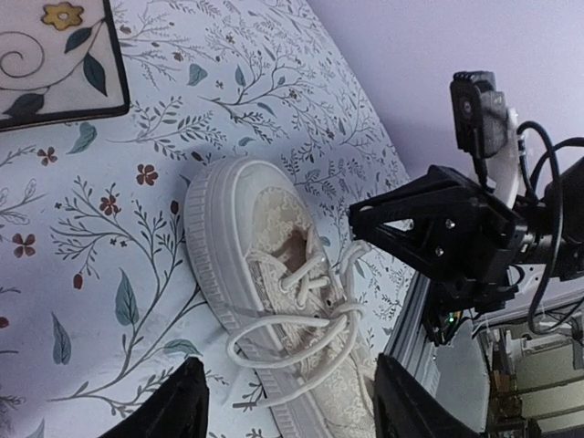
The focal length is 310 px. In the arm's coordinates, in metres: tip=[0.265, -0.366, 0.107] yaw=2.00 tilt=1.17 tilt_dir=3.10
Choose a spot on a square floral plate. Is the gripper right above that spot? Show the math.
Square floral plate: at (61, 67)
Spot straight below the gripper: (159, 365)
Offset right in the picture ≈ -0.120 m
Offset up in the picture ≈ 0.155 m
Picture right, in the arm's axes = (cos(yaw), sin(yaw)) = (cos(2.00), sin(2.00)) = (-0.416, 0.909)
Picture up, in the arm's axes = (-sin(yaw), cos(yaw)) = (-0.909, -0.416)
Move = offset right * picture right + offset up * picture up = -0.120 * (-0.416, 0.909) + 0.155 * (-0.909, -0.416) = (-0.091, -0.174) m
Goal = tip + move = (0.265, -0.366) + (-0.091, -0.174) = (0.174, -0.540) m
Distance to move = sqrt((-0.091)^2 + (-0.174)^2) = 0.196 m
Lined up (within 0.02 m)? 0.196 >= 0.02, so no
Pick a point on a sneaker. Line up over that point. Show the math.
Sneaker: at (270, 286)
Spot straight below the gripper: (159, 365)
Offset right in the picture ≈ 0.039 m
Offset up in the picture ≈ 0.049 m
Picture right, in the arm's axes = (cos(yaw), sin(yaw)) = (cos(2.00), sin(2.00)) = (-0.416, 0.909)
Picture up, in the arm's axes = (-sin(yaw), cos(yaw)) = (-0.909, -0.416)
Move = offset right * picture right + offset up * picture up = 0.039 * (-0.416, 0.909) + 0.049 * (-0.909, -0.416) = (-0.061, 0.015) m
Goal = tip + move = (0.265, -0.366) + (-0.061, 0.015) = (0.204, -0.351) m
Distance to move = sqrt((-0.061)^2 + 0.015^2) = 0.063 m
Already lined up (within 0.02 m)? 0.063 >= 0.02, so no
